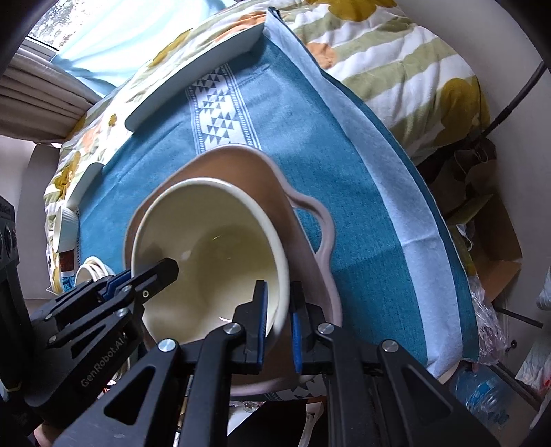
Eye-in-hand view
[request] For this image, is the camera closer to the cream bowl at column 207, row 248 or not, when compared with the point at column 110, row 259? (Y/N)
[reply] Y.
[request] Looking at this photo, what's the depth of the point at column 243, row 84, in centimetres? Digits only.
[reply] 20.3
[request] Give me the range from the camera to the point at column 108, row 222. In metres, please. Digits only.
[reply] 0.267
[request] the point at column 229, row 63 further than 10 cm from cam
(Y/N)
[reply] Y.
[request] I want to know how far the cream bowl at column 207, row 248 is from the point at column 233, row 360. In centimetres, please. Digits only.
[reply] 10.2
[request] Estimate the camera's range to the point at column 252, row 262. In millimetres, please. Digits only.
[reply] 144
